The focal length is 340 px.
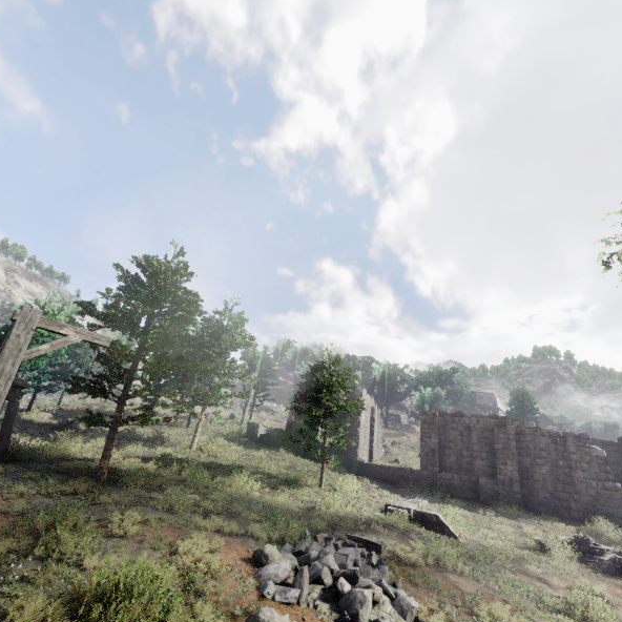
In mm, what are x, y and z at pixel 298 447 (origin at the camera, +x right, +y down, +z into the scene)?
(-1064, 11889, 28672)

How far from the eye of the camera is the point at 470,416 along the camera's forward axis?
25.4m

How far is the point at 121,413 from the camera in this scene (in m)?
14.4

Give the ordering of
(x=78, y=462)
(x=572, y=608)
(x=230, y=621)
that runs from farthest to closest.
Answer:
(x=78, y=462)
(x=572, y=608)
(x=230, y=621)

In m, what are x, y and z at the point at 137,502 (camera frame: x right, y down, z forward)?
(-5.98, 6.65, 11.32)

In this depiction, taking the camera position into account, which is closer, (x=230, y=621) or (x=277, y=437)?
(x=230, y=621)

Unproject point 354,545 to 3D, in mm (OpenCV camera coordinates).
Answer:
(1405, 7679, 10753)

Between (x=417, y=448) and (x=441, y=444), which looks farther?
(x=417, y=448)

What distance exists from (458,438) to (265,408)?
153 ft

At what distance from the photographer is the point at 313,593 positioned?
742 centimetres

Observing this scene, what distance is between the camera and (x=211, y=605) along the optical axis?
589 cm

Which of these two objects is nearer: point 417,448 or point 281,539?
point 281,539

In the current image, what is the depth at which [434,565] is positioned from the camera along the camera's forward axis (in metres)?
11.2

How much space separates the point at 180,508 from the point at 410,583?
7728mm

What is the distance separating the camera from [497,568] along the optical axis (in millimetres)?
12911

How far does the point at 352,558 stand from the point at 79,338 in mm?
9318

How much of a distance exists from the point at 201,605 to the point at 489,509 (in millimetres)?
20505

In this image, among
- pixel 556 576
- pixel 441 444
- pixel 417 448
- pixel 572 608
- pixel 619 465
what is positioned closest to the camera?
pixel 572 608

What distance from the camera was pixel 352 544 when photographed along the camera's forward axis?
1078 centimetres

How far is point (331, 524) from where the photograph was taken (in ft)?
42.9

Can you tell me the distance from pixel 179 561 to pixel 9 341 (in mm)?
5542

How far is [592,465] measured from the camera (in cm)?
2134

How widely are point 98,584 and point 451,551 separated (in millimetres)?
11075
